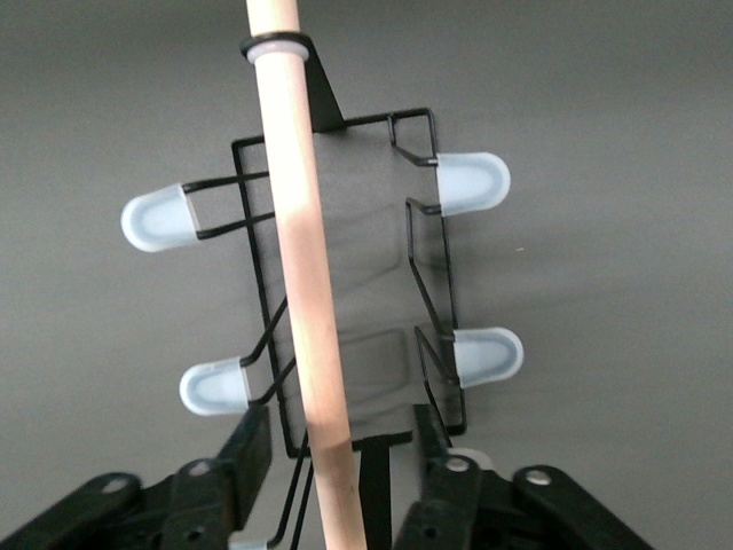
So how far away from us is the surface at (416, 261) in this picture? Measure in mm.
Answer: approx. 311 millimetres
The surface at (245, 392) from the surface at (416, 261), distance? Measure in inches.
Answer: approx. 7.0 inches
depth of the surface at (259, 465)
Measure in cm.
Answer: approx. 14.6 centimetres
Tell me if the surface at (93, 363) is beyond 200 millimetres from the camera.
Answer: yep
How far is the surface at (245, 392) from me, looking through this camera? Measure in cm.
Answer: approx. 15.9 centimetres
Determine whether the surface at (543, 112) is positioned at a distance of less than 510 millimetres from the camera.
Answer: yep
